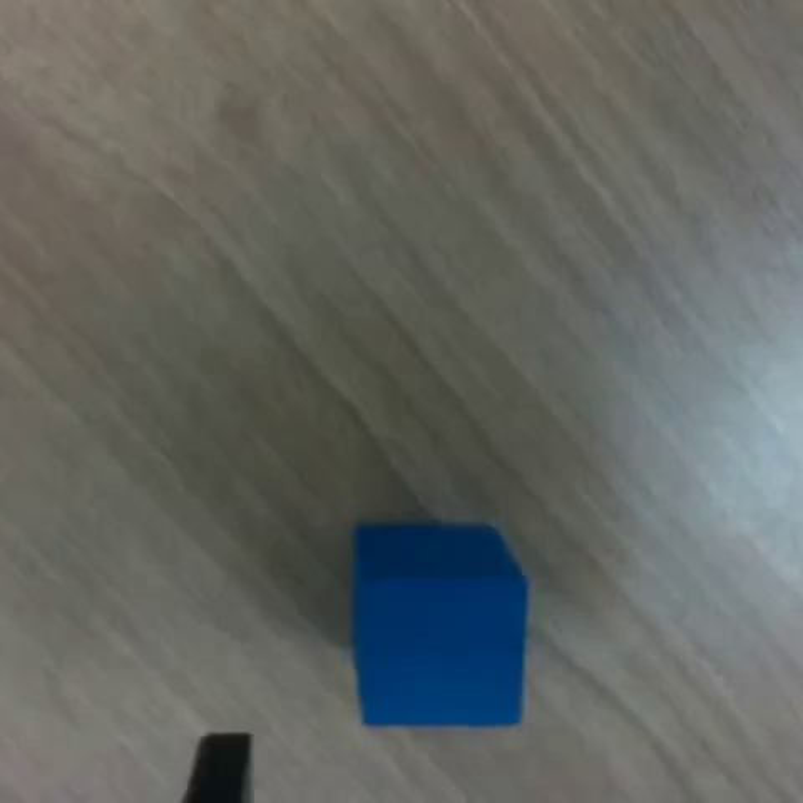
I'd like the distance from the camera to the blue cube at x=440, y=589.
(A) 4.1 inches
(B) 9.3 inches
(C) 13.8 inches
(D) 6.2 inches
(D)
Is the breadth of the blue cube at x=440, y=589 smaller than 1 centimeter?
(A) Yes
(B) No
(B)
